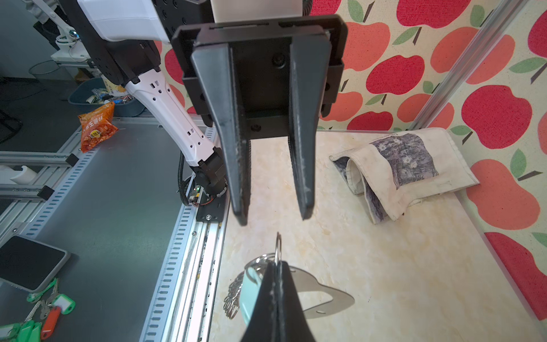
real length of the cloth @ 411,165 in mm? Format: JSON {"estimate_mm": 348}
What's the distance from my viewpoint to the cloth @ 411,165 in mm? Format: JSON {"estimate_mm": 574}
